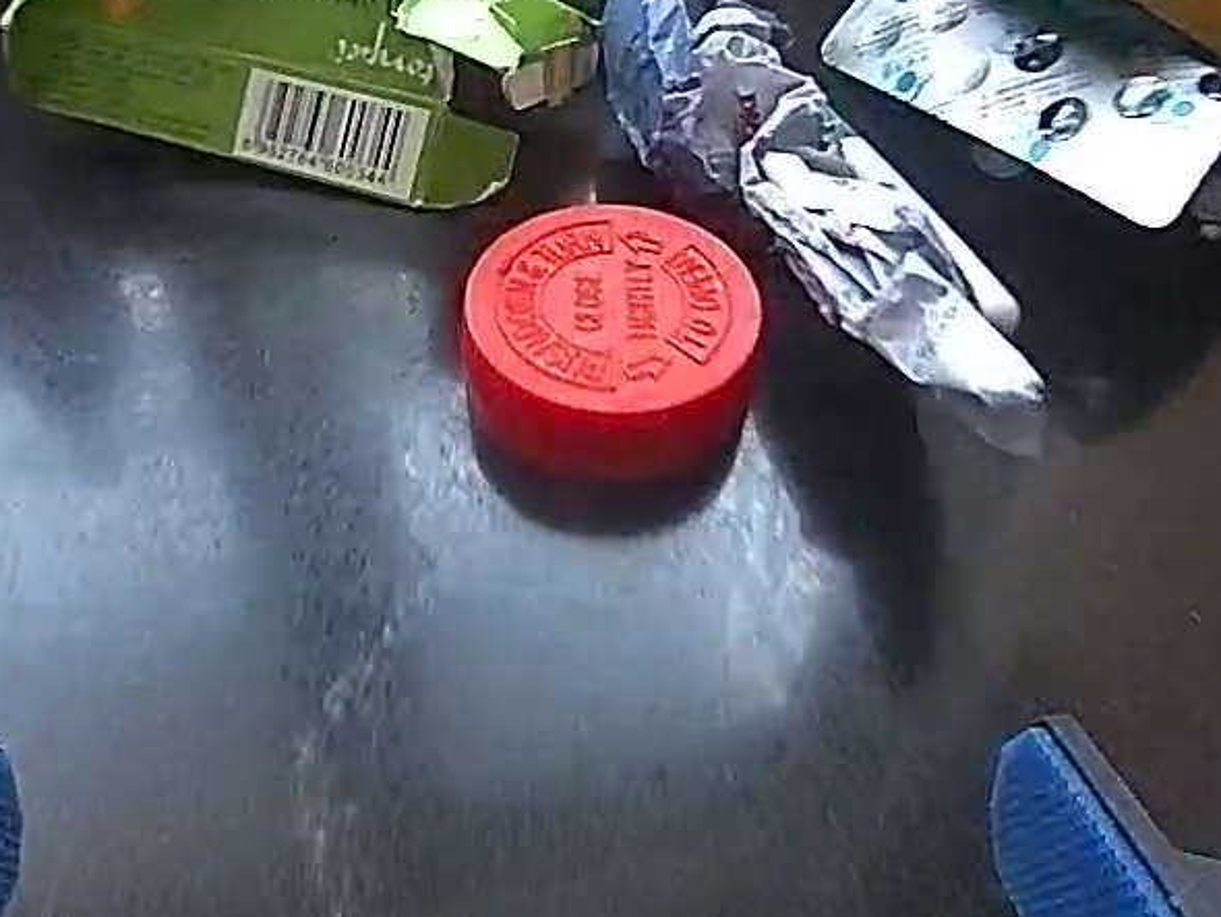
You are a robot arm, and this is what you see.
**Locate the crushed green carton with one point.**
(263, 48)

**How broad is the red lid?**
The estimated width of the red lid is 4.9 centimetres.

